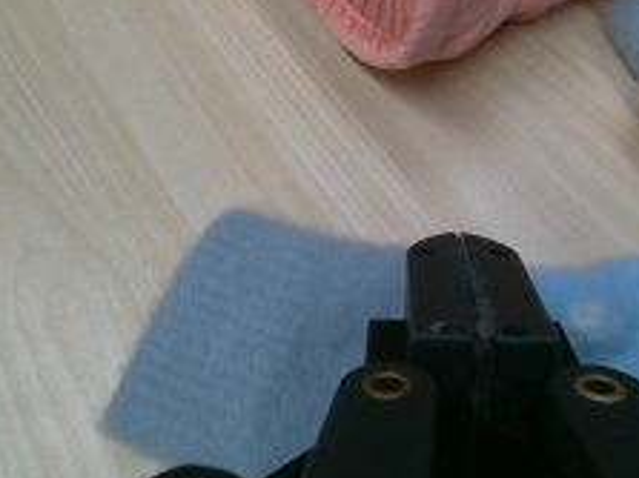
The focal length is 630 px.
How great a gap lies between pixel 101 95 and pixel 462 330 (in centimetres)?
14.3

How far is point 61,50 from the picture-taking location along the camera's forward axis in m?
0.193

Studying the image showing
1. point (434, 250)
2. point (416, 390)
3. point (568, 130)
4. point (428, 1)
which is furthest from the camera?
point (568, 130)

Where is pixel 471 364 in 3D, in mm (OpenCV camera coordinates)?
(18, 15, 73)

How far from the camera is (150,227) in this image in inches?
6.36

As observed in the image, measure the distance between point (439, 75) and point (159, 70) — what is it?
80 mm

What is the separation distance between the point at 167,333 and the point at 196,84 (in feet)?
0.237

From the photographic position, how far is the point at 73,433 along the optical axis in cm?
14.2

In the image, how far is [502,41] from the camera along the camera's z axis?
0.564 feet

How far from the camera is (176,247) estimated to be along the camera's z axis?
0.519 feet

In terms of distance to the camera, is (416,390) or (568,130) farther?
(568,130)

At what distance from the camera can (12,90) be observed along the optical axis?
18.8 cm

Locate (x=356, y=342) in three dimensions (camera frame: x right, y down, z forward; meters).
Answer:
(0.008, 0.022, 0.132)

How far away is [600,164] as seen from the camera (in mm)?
151

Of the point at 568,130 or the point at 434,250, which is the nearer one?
the point at 434,250

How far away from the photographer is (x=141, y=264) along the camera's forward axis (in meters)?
0.157

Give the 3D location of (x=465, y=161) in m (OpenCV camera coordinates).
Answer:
(0.038, -0.020, 0.157)

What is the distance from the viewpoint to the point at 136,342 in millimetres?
149

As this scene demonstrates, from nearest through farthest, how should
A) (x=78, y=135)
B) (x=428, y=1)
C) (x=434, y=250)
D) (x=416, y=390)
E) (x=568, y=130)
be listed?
(x=416, y=390)
(x=434, y=250)
(x=428, y=1)
(x=568, y=130)
(x=78, y=135)

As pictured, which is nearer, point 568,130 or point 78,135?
point 568,130

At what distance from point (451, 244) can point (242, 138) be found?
0.279 feet

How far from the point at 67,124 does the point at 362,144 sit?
0.082 meters

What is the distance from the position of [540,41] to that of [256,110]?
8.2cm
